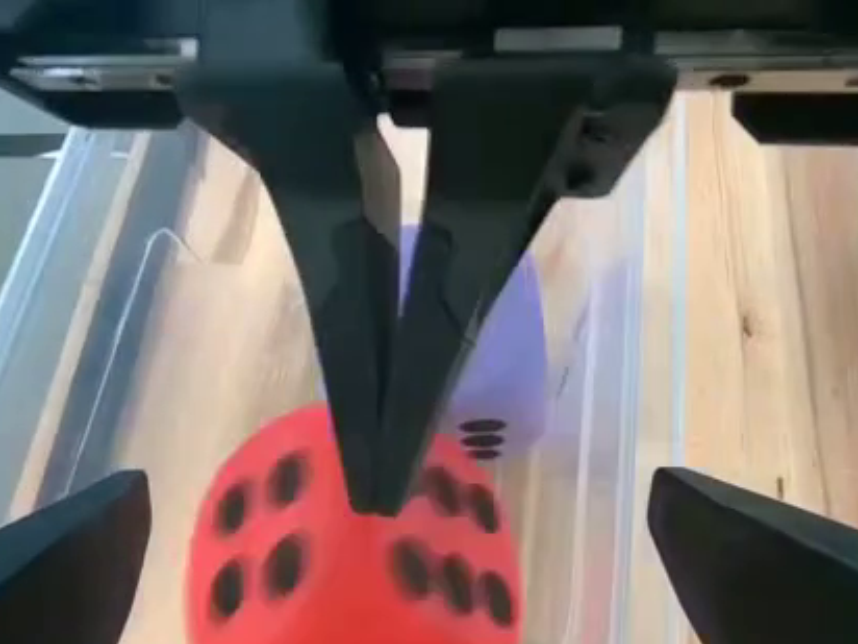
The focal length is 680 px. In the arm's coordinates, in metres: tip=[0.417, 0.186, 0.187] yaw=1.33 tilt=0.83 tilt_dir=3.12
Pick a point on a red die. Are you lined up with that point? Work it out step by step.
Red die: at (355, 607)
Spot straight below the gripper: (483, 628)
Gap right in the picture: about -0.015 m
Gap up in the picture: about -0.013 m (measured parallel to the ground, though from here the point appears above the landing spot)
Picture right, in the arm's axes = (cos(yaw), sin(yaw)) = (cos(1.33), sin(1.33)) = (0.238, 0.971)
Picture up, in the arm's axes = (-sin(yaw), cos(yaw)) = (-0.971, 0.238)
Move = gap right * picture right + gap up * picture up = -0.015 * (0.238, 0.971) + (-0.013) * (-0.971, 0.238) = (0.009, -0.018) m
New position = tip + move = (0.417, 0.186) + (0.009, -0.018) = (0.426, 0.168) m
Distance to move = sqrt(0.009^2 + (-0.018)^2) = 0.02012 m
Lined up (within 0.02 m)? 0.02012 >= 0.02, so no
